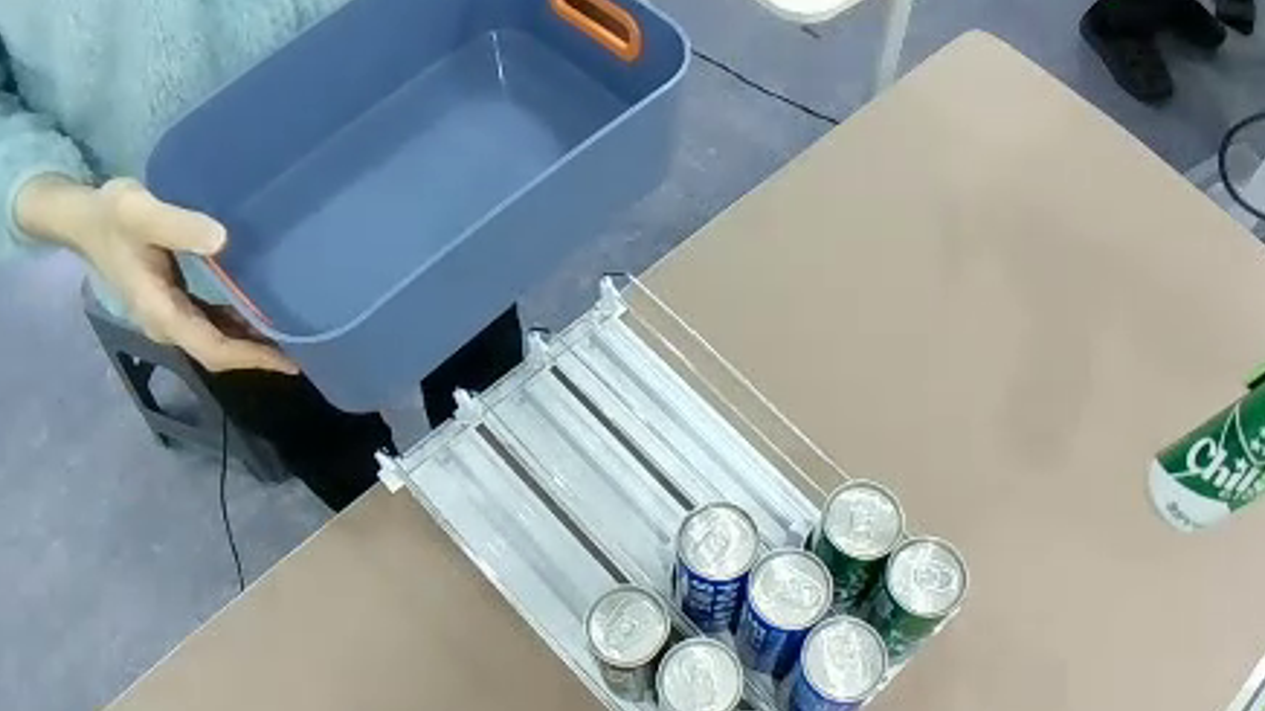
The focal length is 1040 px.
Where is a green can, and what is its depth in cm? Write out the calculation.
Location: (860, 529)
Opposite edges: (819, 524), (885, 561)
Size in pixels = sqrt((885 - 819)**2 + (561 - 524)**2) = 76 px
True size ~ 4.7 cm
Depth = focal length * true size / size in pixels = 1040 * 4.7 / 76 = 64.3 cm
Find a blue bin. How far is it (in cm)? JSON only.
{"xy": [459, 129], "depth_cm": 66.7}
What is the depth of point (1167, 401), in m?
0.829
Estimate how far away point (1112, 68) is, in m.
2.182
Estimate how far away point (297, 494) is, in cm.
170.4
